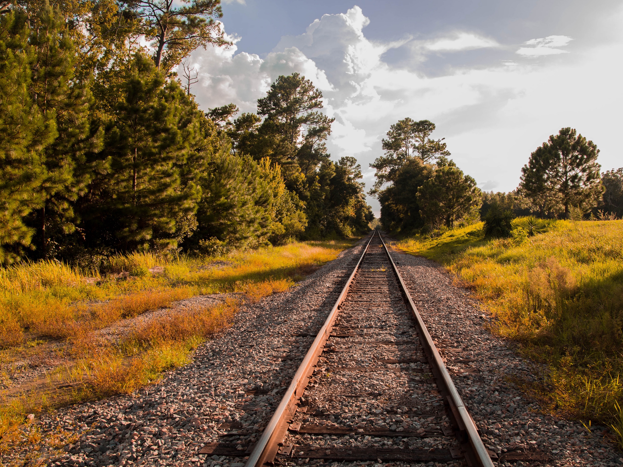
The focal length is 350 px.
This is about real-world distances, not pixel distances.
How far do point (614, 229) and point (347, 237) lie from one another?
34726mm

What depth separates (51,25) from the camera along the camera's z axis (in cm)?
1181

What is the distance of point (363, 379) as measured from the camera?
13.2 ft

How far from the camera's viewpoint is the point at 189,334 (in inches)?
243

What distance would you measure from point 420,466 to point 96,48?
2613cm

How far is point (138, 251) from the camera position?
47.6ft

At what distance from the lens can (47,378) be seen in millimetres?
4652

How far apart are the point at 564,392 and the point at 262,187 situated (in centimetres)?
2003

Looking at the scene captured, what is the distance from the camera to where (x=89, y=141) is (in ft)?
40.9

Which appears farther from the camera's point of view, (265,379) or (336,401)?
(265,379)

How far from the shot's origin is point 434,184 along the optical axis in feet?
103

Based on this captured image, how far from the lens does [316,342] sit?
16.2 feet

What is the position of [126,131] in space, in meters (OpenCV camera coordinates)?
(-6.88, -3.82, 13.69)

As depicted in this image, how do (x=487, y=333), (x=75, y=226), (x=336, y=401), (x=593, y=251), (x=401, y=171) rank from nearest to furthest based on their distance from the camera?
(x=336, y=401), (x=487, y=333), (x=593, y=251), (x=75, y=226), (x=401, y=171)

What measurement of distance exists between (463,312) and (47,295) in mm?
9887

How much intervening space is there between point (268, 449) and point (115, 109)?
17.1 meters

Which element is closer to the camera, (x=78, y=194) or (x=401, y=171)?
(x=78, y=194)

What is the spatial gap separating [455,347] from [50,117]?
1187cm

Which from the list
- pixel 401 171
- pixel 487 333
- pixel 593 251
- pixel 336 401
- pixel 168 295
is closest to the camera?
pixel 336 401

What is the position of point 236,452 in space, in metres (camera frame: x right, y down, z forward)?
(-0.59, 1.75, 2.84)

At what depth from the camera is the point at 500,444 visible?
108 inches

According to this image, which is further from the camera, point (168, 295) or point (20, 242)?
point (20, 242)

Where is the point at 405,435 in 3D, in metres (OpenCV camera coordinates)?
(0.81, 1.71, 2.92)
